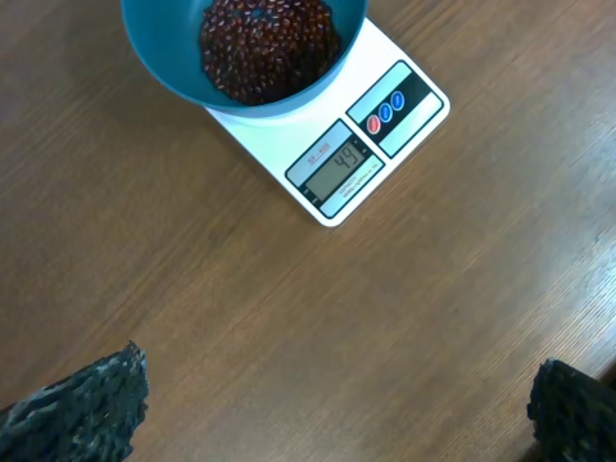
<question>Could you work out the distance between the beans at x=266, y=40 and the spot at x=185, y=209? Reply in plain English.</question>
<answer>Just about 160 mm.</answer>
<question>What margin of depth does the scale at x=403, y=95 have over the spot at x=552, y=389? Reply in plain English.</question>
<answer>It's 261 mm deeper.</answer>
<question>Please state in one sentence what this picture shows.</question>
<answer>The picture shows a blue bowl of dark reddish-brown beans resting on a white digital scale on a brown wooden surface, with dark gripper fingers at the lower edges.</answer>
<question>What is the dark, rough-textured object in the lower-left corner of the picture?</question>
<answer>It appears to be one of the gripper's fingers.</answer>
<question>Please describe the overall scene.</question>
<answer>A white digital scale stands on a brown wood-grain surface, holding a blue bowl that contains small, dark reddish-brown beans. Two dark, textured gripper fingers enter the view from the lower left and lower right. Most of the remaining surface is empty.</answer>
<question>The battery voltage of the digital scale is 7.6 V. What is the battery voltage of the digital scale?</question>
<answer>7.6 V.</answer>
